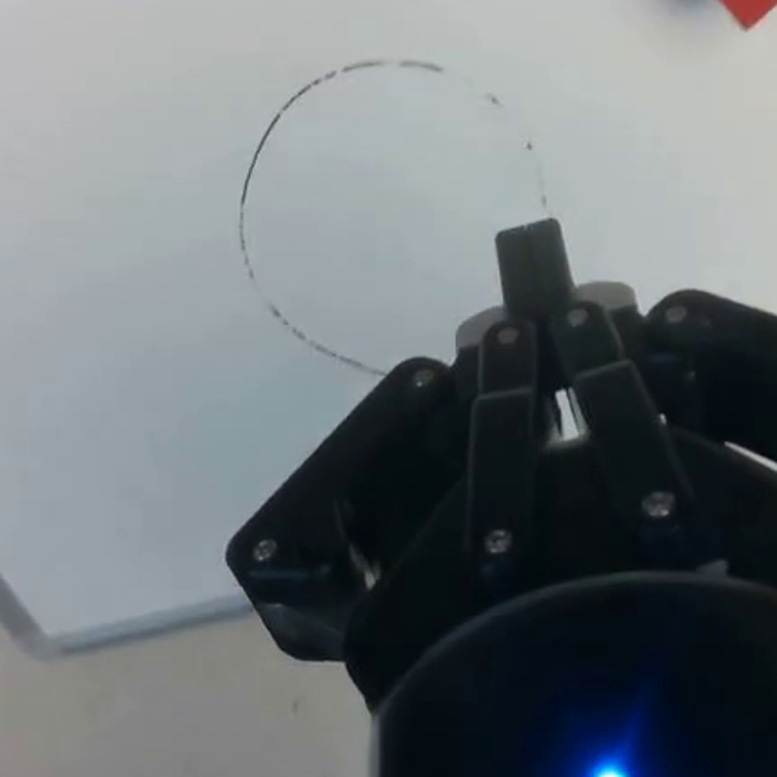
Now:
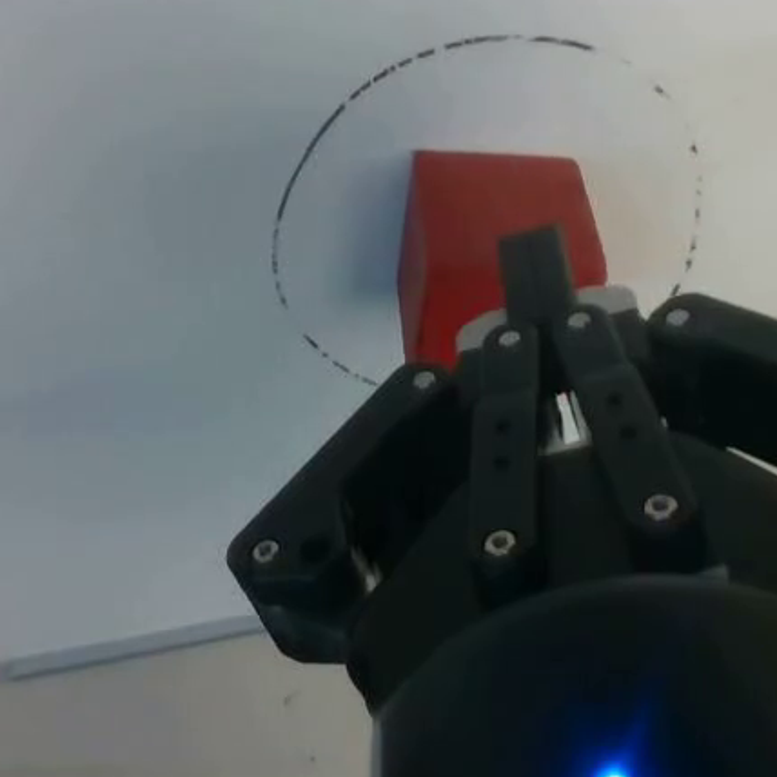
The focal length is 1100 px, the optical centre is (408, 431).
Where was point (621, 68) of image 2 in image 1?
[467, 84]
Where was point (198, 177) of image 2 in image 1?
[184, 173]
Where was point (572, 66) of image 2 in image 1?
[432, 83]
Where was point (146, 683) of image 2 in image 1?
[174, 669]
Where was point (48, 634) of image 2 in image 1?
[93, 607]
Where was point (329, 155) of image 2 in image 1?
[272, 155]
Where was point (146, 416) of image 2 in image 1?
[159, 382]
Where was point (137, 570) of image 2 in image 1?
[161, 540]
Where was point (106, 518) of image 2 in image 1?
[134, 483]
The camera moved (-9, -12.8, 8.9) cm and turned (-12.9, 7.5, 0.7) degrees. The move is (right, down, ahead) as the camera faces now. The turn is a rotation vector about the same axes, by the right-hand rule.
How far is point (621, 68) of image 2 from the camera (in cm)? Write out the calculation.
Match in image 1: (467, 84)
Lens distortion: small
Without the rotation = (467, 84) rotated by (12.9, -7.5, -0.7) degrees = (314, -216)
Disparity in x = 314 − 621 = -307 px
Pixels from centre = 314 − 408 = -94 px
Depth = (focal length × move right − pixels from centre × move ahead) / disparity = (1100 × (-9) − (-94) × 8.9) / (-307) = (-9900 − (-836.6)) / (-307) = -9063.4 / (-307) = 29.5 cm
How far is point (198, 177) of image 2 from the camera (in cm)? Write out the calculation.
Match in image 1: (184, 173)
Lens distortion: small
Without the rotation = (184, 173) rotated by (12.9, -7.5, -0.7) degrees = (-3, -120)
Disparity in y = -120 − 177 = -297 px
Pixels from centre = -120 − 431 = -551 px
Depth = (focal length × move down − pixels from centre × move ahead) / disparity = (1100 × (-12.8) − (-551) × 8.9) / (-297) = (-14080 − (-4903.9)) / (-297) = -9176.1 / (-297) = 30.9 cm
